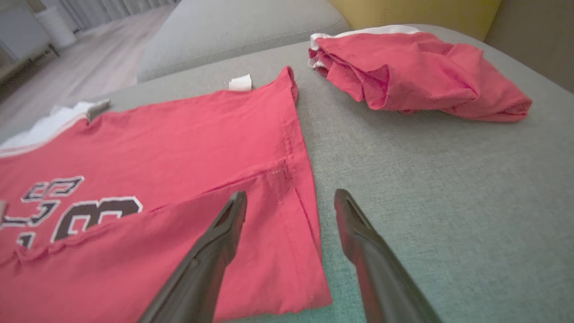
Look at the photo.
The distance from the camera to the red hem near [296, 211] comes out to 15.6 cm.
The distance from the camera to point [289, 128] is 19.2 cm.
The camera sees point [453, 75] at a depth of 18.5 cm.
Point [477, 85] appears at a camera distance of 16.7 cm.
